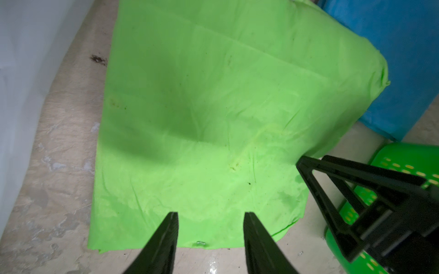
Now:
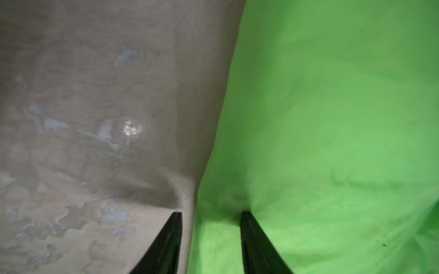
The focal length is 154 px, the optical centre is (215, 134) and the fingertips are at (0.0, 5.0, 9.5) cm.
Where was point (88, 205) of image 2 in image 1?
[79, 211]
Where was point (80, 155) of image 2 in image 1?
[73, 181]
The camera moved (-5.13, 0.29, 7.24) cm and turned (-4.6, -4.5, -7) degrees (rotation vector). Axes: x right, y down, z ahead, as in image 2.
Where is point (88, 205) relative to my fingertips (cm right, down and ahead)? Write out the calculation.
Same point in image 1: (79, 211)
Lens distortion: small
Corrected for the turn = (79, 211) rotated by (4.6, 4.5, 7) degrees = (96, 177)
Shift in y = 177 − 205 = -28 px
Pixels from centre = 177 − 134 = 43 px
Depth = (focal length × move down − pixels from centre × move ahead) / shift = (154 × 0.29 − 43 × 7.24) / (-28) = (44.66 − 311.32) / (-28) = -266.66 / (-28) = 9.5 cm
Right of the camera ≈ -7.9 cm
Down from the camera ≈ 4.1 cm
Offset = (right, down, depth) − fingertips = (-7.9, 4.1, 9.5) − (0.0, 5.0, 9.5) = (-7.9, -0.9, 0.0) cm
Would closing now pinch that exact spot? no
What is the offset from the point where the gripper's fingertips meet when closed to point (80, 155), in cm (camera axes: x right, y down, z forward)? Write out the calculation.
Same point in image 1: (73, 181)
Lens distortion: small
Corrected for the turn = (73, 181) rotated by (4.6, 4.5, 7) degrees = (92, 150)
Shift in x = 92 − 80 = 12 px
Pixels from centre = 92 − 215 = -123 px
Depth = (focal length × move right − pixels from centre × move ahead) / shift = (154 × (-5.13) − (-123) × 7.24) / 12 = (-790.02 − (-890.52)) / 12 = 100.5 / 12 = 8.4 cm
Right of the camera = (x − centre x) × depth / focal length = (80 − 215) × 8.4 / 154 = -7.4 cm
Down from the camera = (y − centre y) × depth / focal length = (155 − 134) × 8.4 / 154 = 1.1 cm
Offset = (right, down, depth) − fingertips = (-7.4, 1.1, 8.4) − (0.0, 5.0, 9.5) = (-7.4, -3.9, -1.1) cm
Would closing now pinch that exact spot? no
